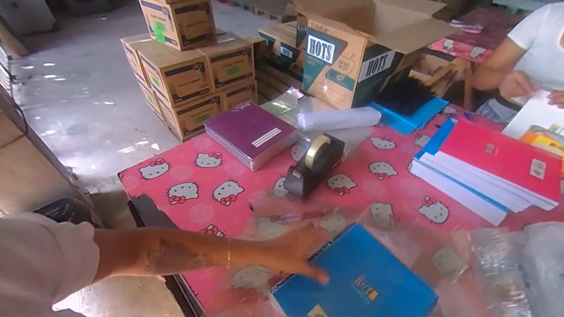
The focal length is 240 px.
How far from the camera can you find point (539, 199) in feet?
1.816

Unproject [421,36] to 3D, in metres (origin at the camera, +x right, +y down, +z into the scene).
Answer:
(0.467, -0.409, 0.813)

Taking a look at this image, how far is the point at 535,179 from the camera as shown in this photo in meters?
0.598

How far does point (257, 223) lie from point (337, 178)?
0.928 ft

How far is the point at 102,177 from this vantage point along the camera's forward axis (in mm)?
1981

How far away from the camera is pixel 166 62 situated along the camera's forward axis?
6.210 ft

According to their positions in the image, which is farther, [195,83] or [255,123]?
[195,83]

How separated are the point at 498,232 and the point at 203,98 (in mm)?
1959

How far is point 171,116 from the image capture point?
79.52 inches

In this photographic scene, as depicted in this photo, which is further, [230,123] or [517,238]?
[230,123]

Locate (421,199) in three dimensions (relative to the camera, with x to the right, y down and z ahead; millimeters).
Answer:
(406, 119, 709)

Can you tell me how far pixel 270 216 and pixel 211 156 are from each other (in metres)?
0.309

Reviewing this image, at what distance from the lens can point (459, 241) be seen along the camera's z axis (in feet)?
1.955

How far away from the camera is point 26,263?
8.07 inches

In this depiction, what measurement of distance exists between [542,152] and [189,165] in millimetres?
1012

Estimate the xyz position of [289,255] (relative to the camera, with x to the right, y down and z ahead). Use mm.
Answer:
(14, 175, 440)

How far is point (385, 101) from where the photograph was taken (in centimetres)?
105.7

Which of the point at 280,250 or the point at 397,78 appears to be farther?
the point at 397,78

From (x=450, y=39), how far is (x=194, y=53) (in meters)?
1.966

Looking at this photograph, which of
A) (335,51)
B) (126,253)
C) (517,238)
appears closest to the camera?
(126,253)

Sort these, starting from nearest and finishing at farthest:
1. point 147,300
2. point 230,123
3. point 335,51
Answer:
point 230,123
point 335,51
point 147,300

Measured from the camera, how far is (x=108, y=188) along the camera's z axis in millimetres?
1881

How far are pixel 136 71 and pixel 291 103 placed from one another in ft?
6.084
